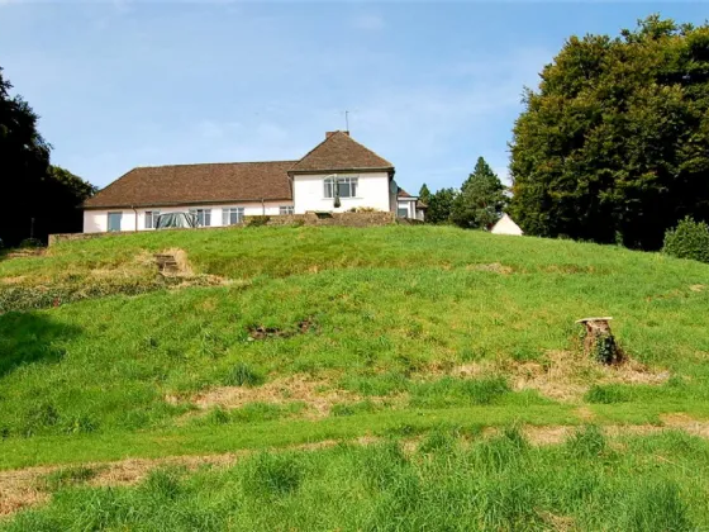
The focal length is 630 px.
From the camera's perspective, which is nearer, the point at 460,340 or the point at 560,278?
the point at 460,340

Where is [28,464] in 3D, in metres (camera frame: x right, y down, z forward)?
(-4.97, 3.02, 9.43)

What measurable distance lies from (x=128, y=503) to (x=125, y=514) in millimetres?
216

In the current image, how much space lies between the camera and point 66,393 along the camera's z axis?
13.1 metres

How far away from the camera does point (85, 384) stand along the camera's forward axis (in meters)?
13.7

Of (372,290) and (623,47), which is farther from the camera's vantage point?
(623,47)

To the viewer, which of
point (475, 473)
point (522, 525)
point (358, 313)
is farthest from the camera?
point (358, 313)

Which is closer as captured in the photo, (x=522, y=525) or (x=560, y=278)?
(x=522, y=525)

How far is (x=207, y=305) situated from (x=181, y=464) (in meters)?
10.3

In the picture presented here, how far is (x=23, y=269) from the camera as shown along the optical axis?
1014 inches

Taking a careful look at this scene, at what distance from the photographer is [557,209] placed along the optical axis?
40710mm

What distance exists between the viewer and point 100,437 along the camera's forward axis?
11059 mm

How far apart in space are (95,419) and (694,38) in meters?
41.1

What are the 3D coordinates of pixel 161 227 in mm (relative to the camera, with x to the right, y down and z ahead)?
(-13132, -2627, 42359)

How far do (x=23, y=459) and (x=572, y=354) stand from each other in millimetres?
12405

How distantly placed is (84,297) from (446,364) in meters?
12.9

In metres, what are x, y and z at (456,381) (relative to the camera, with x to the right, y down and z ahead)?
(2.26, 2.58, 14.05)

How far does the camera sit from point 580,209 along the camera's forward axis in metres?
40.3

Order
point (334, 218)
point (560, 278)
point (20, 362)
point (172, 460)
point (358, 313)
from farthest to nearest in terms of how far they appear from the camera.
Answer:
point (334, 218) → point (560, 278) → point (358, 313) → point (20, 362) → point (172, 460)

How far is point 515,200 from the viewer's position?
43840 mm

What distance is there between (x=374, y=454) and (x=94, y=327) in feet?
38.6

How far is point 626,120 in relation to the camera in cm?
3730

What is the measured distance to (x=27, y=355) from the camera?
15.2 m
